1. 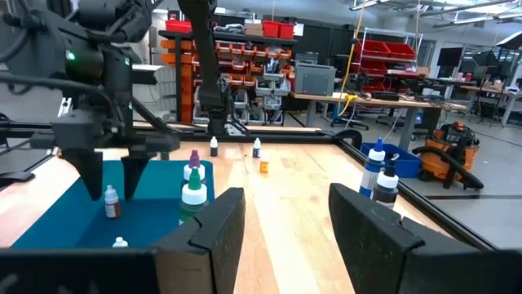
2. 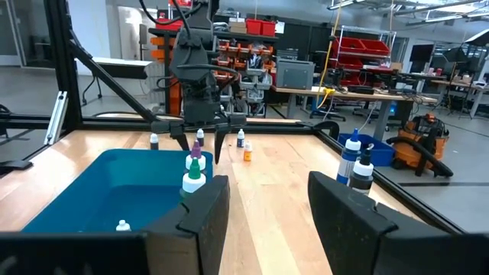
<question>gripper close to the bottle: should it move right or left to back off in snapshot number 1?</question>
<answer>Right.</answer>
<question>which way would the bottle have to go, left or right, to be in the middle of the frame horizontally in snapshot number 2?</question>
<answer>Left.</answer>
